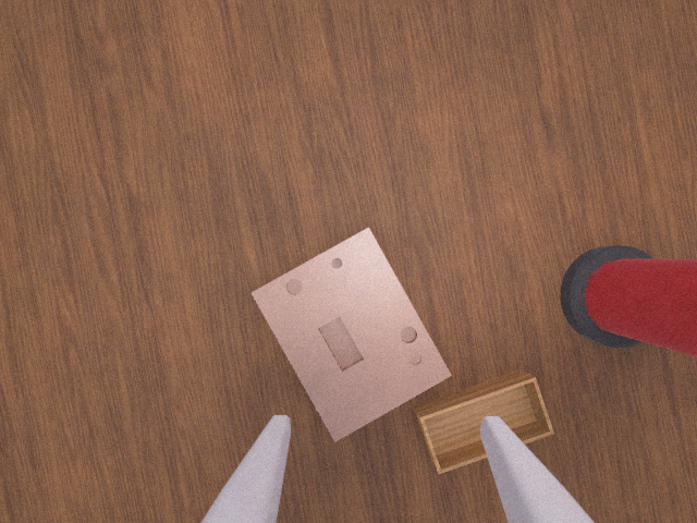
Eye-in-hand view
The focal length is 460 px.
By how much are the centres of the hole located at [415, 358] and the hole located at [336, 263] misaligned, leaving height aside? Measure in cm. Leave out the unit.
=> 10.7
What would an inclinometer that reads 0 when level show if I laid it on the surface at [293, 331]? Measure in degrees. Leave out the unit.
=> 0
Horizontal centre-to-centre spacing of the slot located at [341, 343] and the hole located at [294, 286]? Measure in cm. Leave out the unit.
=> 6.4
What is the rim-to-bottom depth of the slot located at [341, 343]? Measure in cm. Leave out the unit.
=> 0.9
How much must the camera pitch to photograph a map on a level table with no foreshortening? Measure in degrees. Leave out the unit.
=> 2
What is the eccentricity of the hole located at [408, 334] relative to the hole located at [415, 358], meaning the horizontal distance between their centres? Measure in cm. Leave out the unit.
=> 2.2
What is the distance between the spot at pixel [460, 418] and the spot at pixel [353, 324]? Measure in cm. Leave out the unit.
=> 13.2
